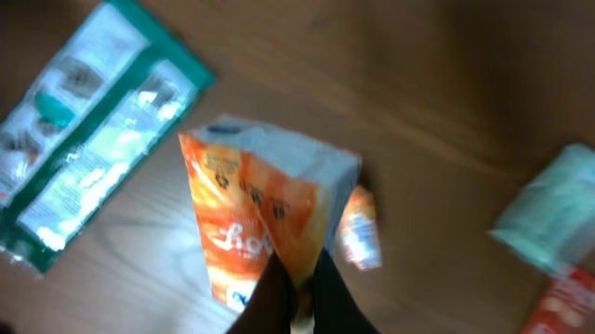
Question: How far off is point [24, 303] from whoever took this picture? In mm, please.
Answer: approx. 348 mm

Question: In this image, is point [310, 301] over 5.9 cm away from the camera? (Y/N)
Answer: Y

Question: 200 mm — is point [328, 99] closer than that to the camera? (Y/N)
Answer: N

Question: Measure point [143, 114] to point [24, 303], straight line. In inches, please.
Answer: approx. 10.5 in

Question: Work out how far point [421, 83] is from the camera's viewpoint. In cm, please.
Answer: approx. 32.7 cm

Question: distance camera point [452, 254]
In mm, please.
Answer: approx. 348 mm

